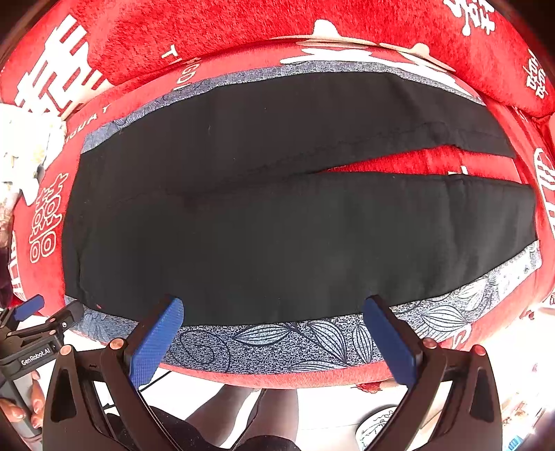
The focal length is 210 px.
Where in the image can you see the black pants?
(277, 226)
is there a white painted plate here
no
